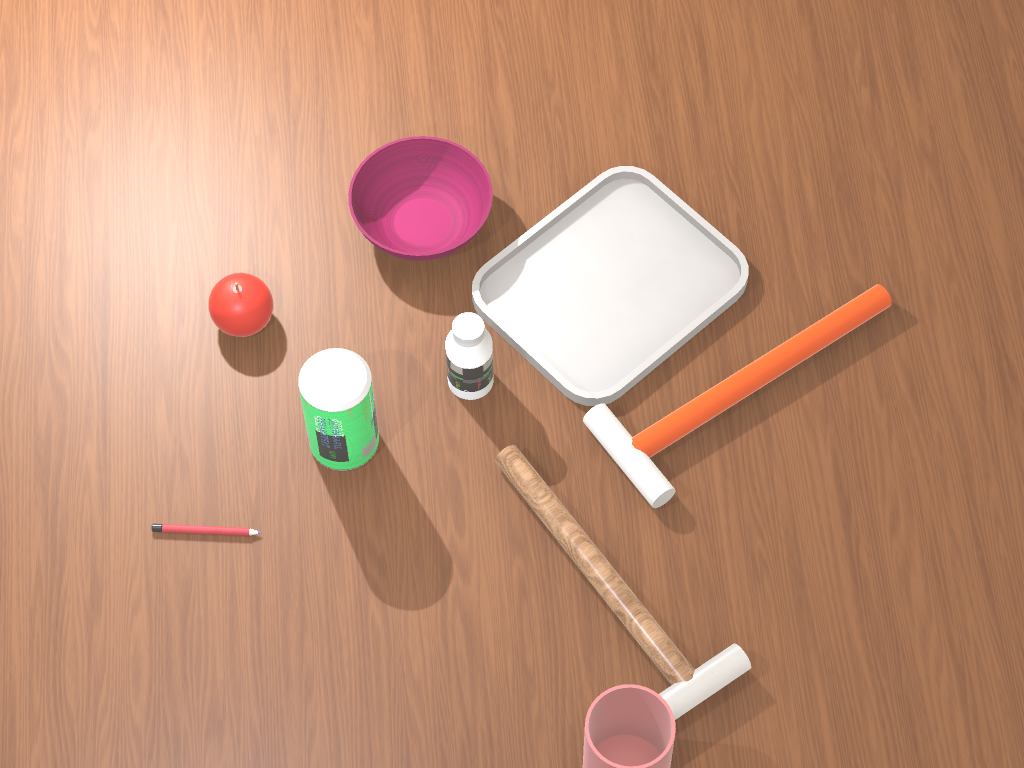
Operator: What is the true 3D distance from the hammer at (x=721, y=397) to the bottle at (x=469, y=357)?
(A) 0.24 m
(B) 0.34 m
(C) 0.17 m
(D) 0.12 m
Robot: (A)
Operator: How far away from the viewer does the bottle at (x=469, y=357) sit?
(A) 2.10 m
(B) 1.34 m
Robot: (A)
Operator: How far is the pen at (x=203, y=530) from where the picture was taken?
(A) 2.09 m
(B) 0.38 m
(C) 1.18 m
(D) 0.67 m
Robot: (A)
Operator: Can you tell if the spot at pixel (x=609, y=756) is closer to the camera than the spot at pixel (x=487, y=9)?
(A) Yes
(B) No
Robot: (A)
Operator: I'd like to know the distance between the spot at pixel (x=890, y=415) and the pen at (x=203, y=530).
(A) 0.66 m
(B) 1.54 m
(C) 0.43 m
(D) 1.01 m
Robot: (A)
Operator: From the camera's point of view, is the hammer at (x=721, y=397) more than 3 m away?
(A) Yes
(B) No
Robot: (B)
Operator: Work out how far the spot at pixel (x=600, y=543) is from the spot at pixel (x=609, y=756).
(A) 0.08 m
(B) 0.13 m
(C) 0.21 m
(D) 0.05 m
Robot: (C)
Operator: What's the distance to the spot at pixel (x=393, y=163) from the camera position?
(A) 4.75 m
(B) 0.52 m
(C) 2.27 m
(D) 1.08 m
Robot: (C)
